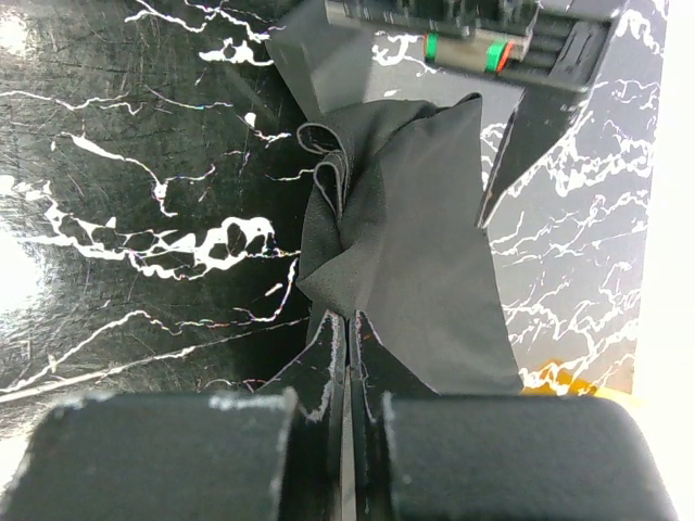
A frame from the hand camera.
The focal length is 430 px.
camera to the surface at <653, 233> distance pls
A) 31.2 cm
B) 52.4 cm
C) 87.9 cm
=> B)
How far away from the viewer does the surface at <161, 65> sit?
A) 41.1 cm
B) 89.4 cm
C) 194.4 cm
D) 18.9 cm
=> D)
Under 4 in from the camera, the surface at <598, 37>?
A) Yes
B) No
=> B)
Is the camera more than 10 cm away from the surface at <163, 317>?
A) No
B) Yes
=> B)
